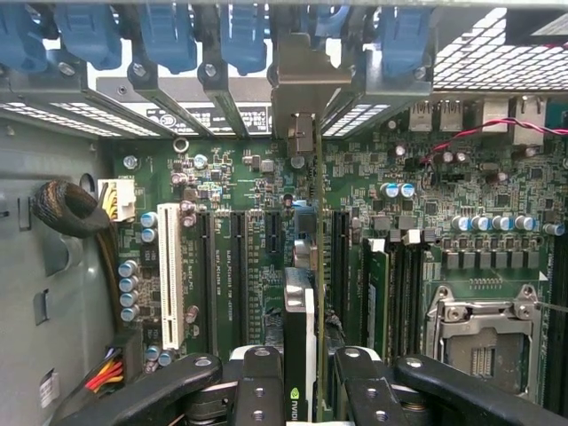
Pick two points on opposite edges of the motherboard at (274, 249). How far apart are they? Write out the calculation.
Physical size ~ 27.4 cm
Endpoints: (119, 238), (550, 269)
Size in the image = sqrt((550 - 119)**2 + (269 - 238)**2) = 432 px
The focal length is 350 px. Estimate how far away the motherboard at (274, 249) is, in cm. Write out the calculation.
Depth = focal length * physical size / size in the image = 350 * 27.4 / 432 = 22.2 cm
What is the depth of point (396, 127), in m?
0.206
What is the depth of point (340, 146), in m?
0.212
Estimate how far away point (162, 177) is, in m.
0.210
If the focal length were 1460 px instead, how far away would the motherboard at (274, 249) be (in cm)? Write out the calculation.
Depth = focal length * physical size / size in the image = 1460 * 27.4 / 432 = 92.6 cm
